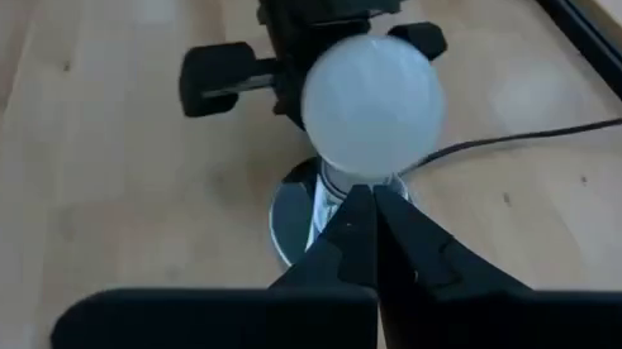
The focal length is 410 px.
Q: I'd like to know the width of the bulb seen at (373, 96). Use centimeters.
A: 5.7 centimeters.
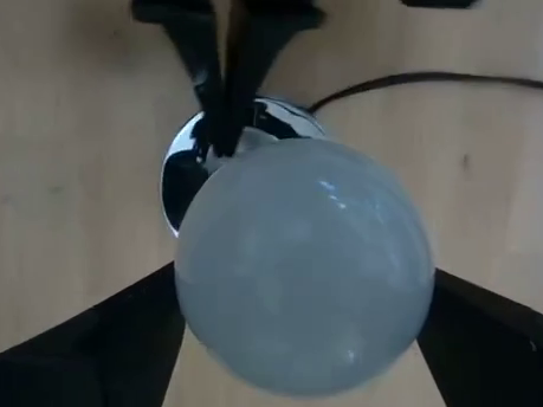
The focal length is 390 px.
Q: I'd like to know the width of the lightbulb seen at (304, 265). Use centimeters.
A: 5.5 centimeters.
